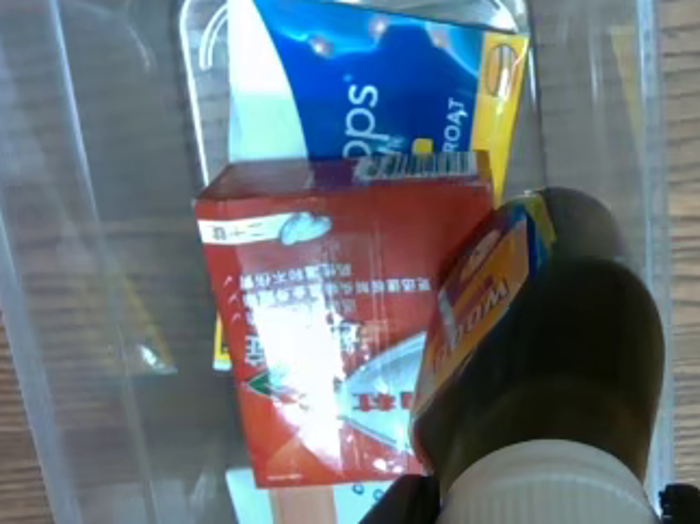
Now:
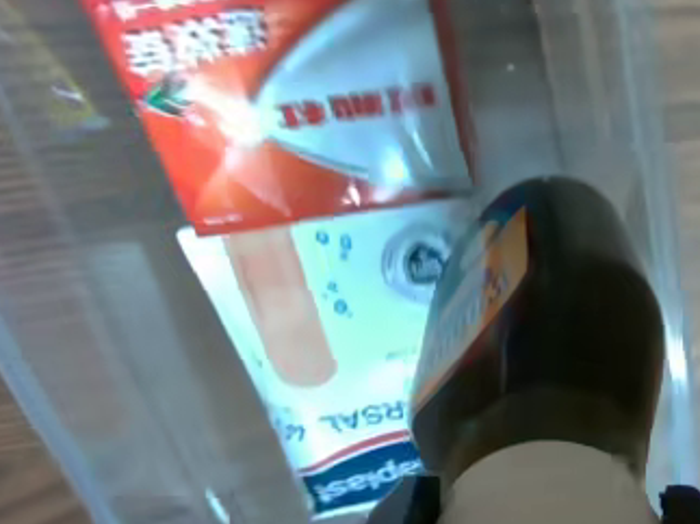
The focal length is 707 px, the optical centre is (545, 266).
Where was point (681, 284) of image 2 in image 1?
out of view
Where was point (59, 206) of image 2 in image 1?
[124, 428]
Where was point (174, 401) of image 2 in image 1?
out of view
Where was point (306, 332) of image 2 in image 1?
out of view
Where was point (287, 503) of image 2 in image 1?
out of view
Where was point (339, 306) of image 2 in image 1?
out of view
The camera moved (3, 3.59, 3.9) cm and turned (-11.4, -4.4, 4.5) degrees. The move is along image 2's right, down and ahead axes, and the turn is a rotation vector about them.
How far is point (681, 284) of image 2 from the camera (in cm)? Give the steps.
In image 1: out of view, so can't triangulate
Estimated depth ≈ 25.6 cm
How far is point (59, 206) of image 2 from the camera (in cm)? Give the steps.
In image 1: (124, 428)
Lens distortion: small
With the camera's turn undone = (124, 428) rotated by (11.4, 4.4, -4.5) degrees = (213, 309)
Shift in x = 213 − 59 = 154 px
Pixels from centre = 213 − 545 = -332 px
Depth = (focal length × move right − pixels from centre × move ahead) / shift = (707 × 3 − (-332) × 3.9) / 154 = (2121 − (-1294.8)) / 154 = 3415.8 / 154 = 22.2 cm
